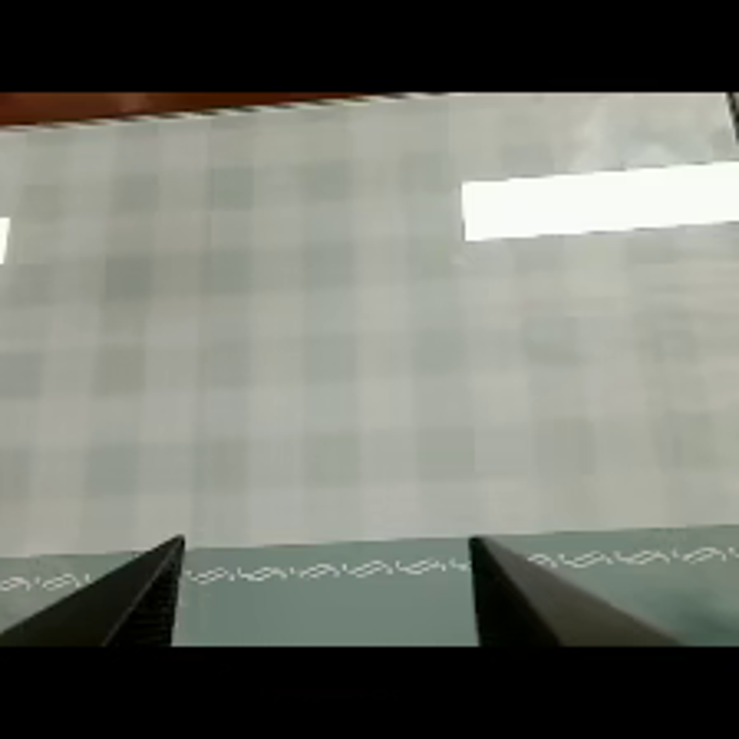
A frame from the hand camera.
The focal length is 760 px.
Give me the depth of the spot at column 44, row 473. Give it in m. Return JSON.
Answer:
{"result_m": 0.554}
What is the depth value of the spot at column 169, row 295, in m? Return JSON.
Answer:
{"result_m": 0.599}
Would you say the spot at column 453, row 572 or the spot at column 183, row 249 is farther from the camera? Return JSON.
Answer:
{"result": "spot at column 183, row 249"}
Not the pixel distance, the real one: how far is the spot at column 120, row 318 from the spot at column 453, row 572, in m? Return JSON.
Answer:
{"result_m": 0.319}
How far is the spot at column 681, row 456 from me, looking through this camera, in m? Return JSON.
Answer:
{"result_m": 0.513}
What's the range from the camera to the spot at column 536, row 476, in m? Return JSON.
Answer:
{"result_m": 0.518}
